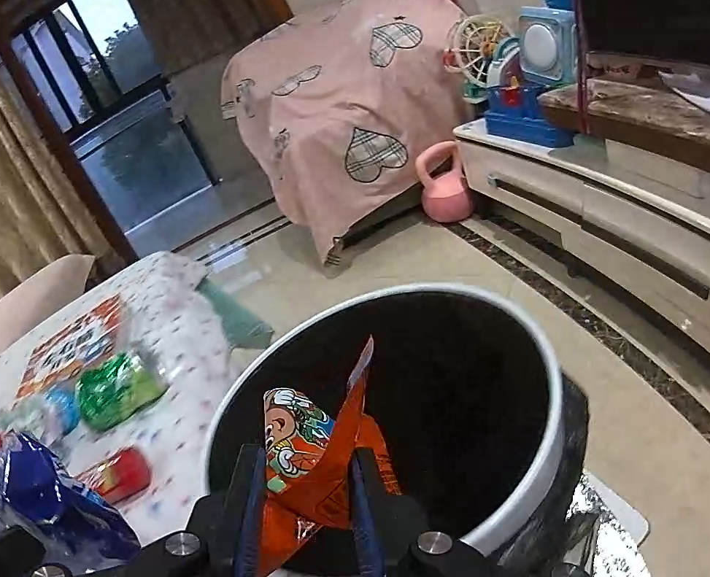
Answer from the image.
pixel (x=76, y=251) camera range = 2.1 m
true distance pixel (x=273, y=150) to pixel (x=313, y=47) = 0.5 m
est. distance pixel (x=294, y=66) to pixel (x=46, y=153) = 1.4 m
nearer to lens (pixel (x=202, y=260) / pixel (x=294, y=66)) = pixel (x=294, y=66)
